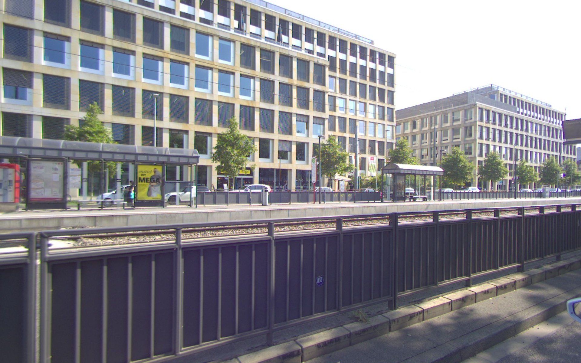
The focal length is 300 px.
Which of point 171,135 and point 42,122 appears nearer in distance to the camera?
point 42,122

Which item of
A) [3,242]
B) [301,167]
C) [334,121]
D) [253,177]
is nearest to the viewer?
[3,242]

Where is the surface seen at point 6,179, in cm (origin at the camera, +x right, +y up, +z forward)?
(-1179, 17, 1228)

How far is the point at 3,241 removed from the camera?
7637 mm

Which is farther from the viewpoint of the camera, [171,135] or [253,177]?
[171,135]

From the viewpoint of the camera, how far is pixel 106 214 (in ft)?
35.6

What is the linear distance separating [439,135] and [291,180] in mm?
48652

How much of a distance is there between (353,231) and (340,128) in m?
54.3

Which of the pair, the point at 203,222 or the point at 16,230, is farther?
the point at 203,222

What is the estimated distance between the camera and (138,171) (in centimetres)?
1518

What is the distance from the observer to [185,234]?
366 inches

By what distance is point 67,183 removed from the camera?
1368cm

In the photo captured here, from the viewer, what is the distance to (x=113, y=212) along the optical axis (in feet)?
36.1

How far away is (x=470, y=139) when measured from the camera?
215 feet

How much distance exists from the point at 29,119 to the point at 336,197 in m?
28.2

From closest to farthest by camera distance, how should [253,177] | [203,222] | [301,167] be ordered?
[203,222]
[253,177]
[301,167]

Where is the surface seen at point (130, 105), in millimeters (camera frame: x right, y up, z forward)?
(-16909, 7869, 30985)

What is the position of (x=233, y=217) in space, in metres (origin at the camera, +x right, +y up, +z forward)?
(-2.65, -1.45, 13.30)

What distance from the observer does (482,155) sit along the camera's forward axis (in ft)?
219

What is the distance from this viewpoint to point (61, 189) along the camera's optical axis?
44.4 feet

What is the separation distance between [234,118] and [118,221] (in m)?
20.3

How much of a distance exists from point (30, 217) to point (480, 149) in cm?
7608

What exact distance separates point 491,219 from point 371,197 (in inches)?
542
